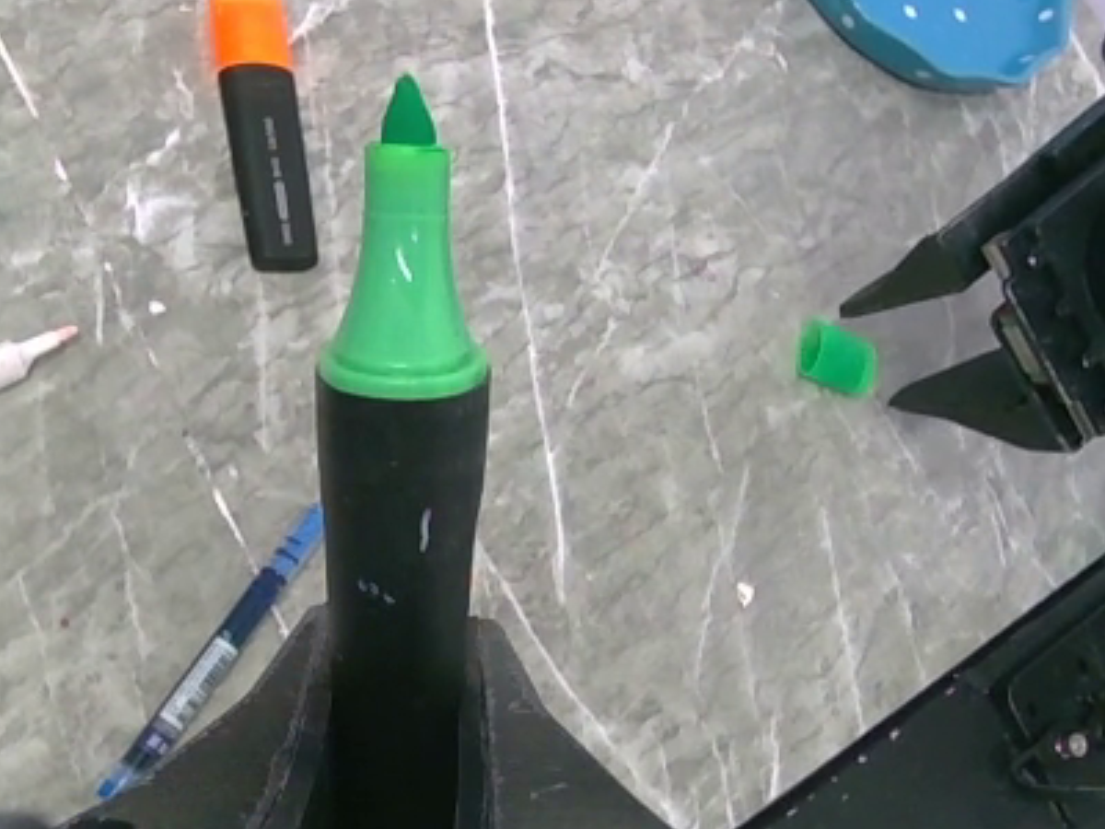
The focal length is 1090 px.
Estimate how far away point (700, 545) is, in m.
0.42
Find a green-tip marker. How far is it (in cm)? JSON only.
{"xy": [401, 501], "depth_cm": 10.0}
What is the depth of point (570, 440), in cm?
41.2
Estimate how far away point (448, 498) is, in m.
0.10
